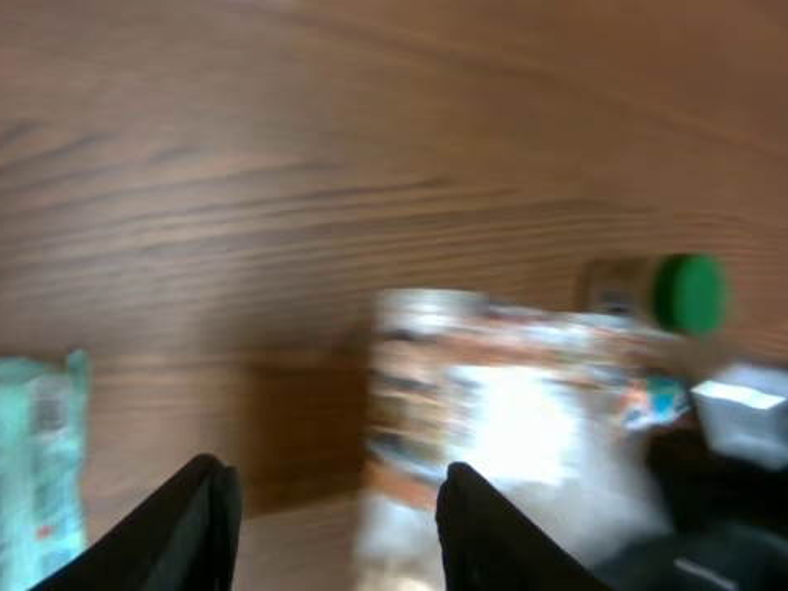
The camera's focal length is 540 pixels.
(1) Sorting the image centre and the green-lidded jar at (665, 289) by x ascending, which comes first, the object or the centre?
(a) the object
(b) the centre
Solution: b
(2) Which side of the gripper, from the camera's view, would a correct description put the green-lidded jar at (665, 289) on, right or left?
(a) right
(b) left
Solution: a
